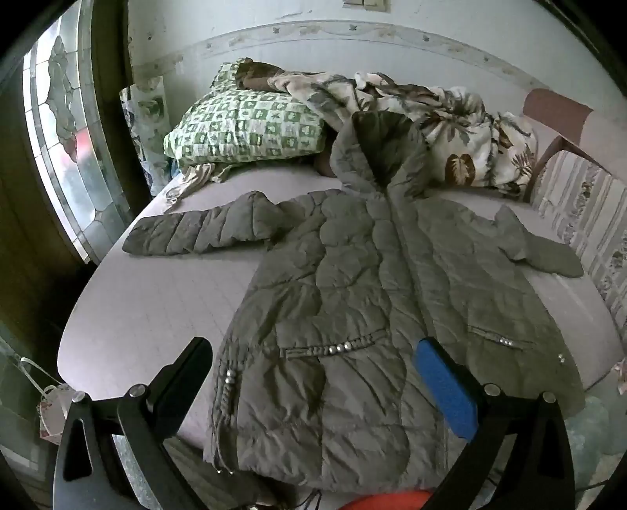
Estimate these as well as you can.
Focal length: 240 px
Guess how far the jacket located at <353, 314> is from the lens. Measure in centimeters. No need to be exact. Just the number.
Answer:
31
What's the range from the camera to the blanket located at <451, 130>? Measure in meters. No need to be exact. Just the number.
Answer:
0.61
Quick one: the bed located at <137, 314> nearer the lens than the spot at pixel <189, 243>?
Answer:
Yes
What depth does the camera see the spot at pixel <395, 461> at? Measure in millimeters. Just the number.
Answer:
176
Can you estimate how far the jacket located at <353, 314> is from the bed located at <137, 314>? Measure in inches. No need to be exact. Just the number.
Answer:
14
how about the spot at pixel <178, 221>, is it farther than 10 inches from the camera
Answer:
Yes
